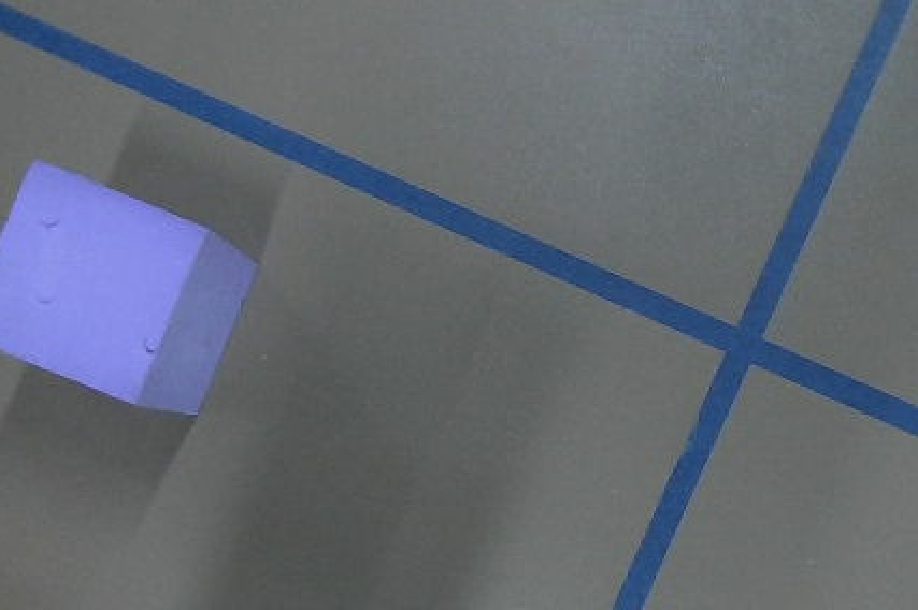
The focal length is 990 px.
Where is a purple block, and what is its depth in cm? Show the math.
Pixel: (108, 291)
Opposite edges: (75, 379), (147, 204)
Span in pixels = sqrt((147 - 75)^2 + (379 - 204)^2) = 189 px
Actual span: about 5.9 cm
Distance from the camera = focal length * actual span / span in pixels = 990 * 5.9 / 189 = 30.9 cm
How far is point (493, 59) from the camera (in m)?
0.370
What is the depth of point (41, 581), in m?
0.362
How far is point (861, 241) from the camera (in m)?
0.364
